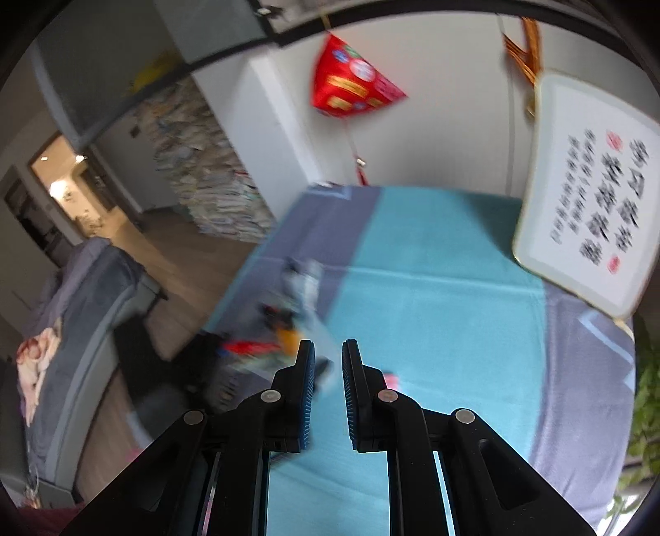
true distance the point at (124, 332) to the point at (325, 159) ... 68.7 cm
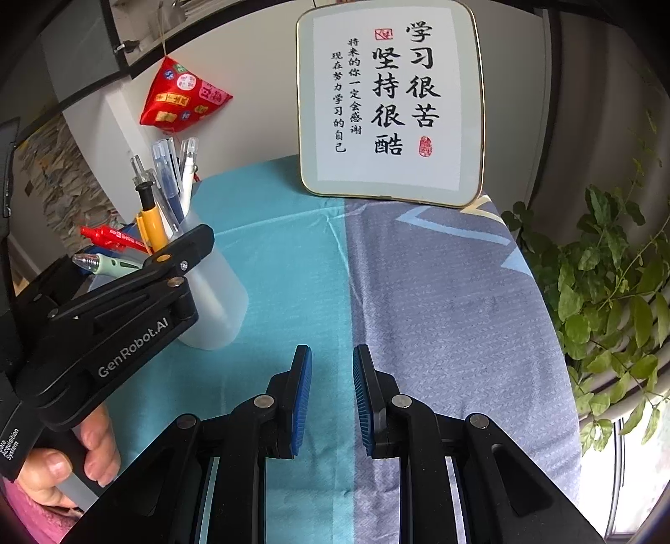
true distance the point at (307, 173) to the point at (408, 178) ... 11.0 cm
